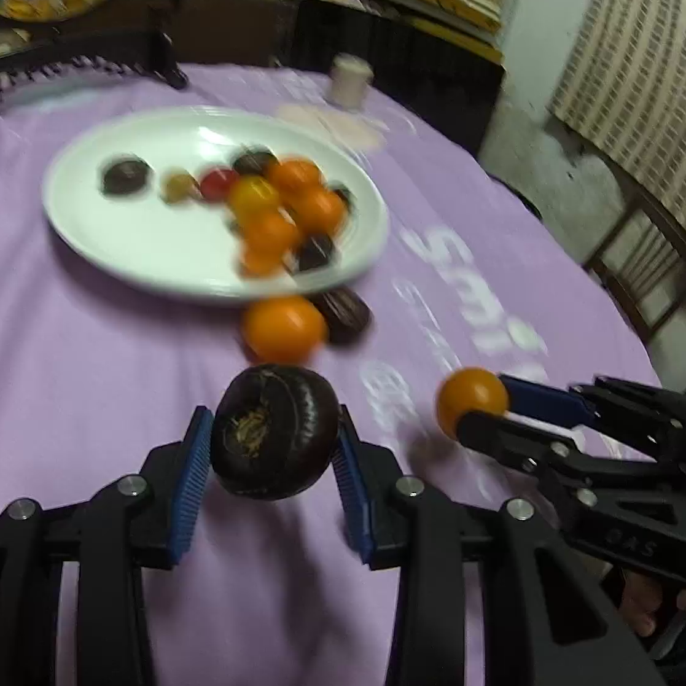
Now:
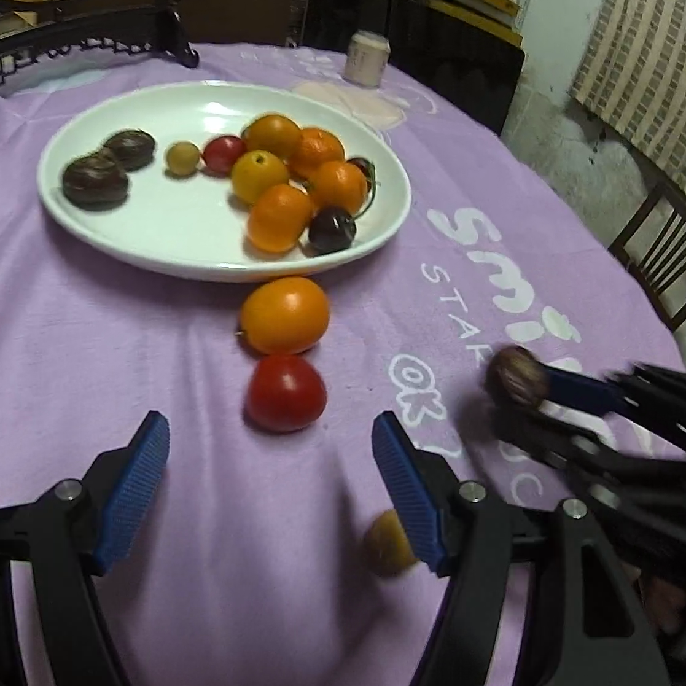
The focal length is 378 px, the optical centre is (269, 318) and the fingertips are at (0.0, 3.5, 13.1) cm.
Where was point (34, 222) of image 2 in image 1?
[39, 240]
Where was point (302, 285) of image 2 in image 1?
[297, 303]
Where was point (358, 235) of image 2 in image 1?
[337, 256]
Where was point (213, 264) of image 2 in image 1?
[207, 285]
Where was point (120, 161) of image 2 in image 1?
[117, 185]
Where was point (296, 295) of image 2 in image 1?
[295, 311]
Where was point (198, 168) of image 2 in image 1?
[190, 193]
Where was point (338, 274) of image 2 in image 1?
[319, 293]
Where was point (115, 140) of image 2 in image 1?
[114, 166]
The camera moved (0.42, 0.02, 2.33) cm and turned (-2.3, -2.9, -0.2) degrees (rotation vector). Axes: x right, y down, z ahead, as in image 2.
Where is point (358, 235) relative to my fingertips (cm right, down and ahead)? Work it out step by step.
Same point in image 1: (337, 256)
Lens distortion: small
Corrected for the turn = (337, 256) rotated by (2.3, 2.9, 0.2) degrees = (358, 240)
Disparity in y = 240 - 235 = 5 px, too small to triangulate
Estimated depth ≈ 22.1 cm
Right of the camera ≈ 5.4 cm
Down from the camera ≈ -5.0 cm
Offset = (right, down, depth) - fingertips = (5.4, -5.0, 22.1) - (0.0, 3.5, 13.1) = (5.4, -8.5, 9.0) cm
Between the fingers? no
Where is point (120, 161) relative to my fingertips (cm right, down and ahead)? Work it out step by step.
Same point in image 1: (117, 185)
Lens distortion: too large to triangulate
Estimated depth ≈ 23.3 cm
Right of the camera ≈ -10.4 cm
Down from the camera ≈ -11.0 cm
Offset = (right, down, depth) - fingertips = (-10.4, -11.0, 23.3) - (0.0, 3.5, 13.1) = (-10.4, -14.5, 10.2) cm
Between the fingers? no
